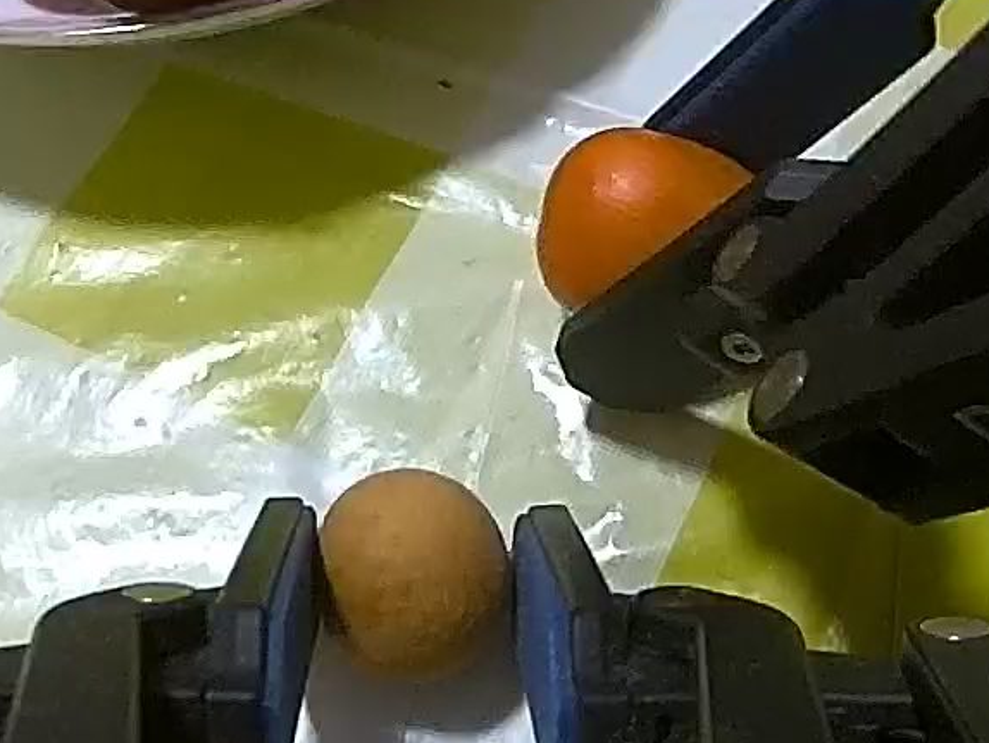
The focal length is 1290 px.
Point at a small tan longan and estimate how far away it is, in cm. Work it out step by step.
Location: (412, 573)
Endpoints: (402, 469), (432, 677)
Apparent span = sqrt((432 - 402)**2 + (677 - 469)**2) = 210 px
Physical span ~ 2.4 cm
Depth = focal length * physical span / apparent span = 1290 * 2.4 / 210 = 14.7 cm
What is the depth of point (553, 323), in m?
0.19
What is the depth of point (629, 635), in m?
0.11
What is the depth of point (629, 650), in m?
0.11
